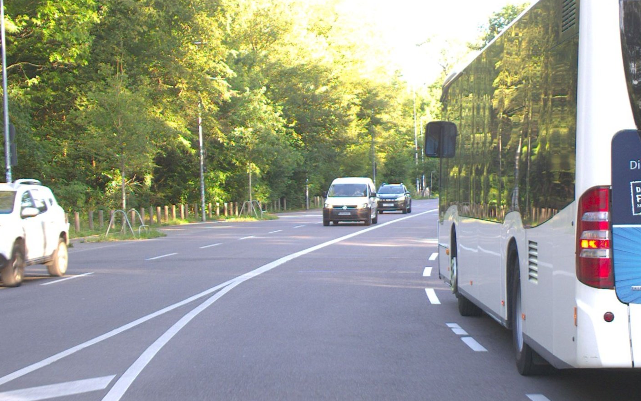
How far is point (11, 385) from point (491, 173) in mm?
5376

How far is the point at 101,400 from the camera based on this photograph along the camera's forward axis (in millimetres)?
11371

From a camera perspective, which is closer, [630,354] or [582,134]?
[630,354]

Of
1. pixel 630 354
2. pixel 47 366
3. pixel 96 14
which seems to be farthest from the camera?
pixel 96 14

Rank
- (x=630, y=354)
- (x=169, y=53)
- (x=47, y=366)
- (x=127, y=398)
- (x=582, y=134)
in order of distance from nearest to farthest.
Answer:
(x=630, y=354) → (x=582, y=134) → (x=127, y=398) → (x=47, y=366) → (x=169, y=53)

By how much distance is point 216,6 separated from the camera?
63.1 meters

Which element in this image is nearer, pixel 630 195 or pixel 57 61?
pixel 630 195

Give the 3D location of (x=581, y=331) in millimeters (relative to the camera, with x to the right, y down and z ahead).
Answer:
(1585, 785, 9422)

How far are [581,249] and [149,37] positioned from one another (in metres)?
54.3

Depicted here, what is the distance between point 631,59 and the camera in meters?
8.22

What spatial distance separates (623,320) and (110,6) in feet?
177

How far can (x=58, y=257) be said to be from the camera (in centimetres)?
2579

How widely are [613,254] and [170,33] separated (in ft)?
201

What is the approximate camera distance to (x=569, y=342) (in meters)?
9.92

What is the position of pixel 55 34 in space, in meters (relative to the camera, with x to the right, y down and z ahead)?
(-9.85, -6.14, 58.28)

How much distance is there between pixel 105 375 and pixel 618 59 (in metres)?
6.23

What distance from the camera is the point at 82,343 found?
15.6 meters

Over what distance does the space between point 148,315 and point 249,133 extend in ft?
177

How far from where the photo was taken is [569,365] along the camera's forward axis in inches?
388

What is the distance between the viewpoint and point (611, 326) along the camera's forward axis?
27.2 feet

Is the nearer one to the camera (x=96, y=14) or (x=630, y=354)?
(x=630, y=354)

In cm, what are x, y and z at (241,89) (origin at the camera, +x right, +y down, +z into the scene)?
(-352, -491, 6945)

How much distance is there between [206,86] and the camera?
6751cm
